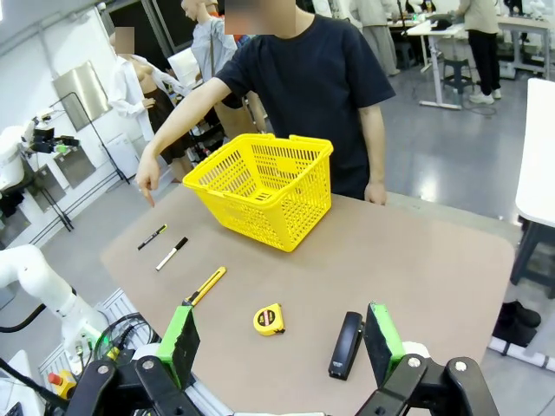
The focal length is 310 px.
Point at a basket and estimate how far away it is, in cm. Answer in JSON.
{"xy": [263, 185], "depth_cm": 99.7}
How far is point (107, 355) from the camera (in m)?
0.807
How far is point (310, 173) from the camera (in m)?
0.690
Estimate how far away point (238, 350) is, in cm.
59.5
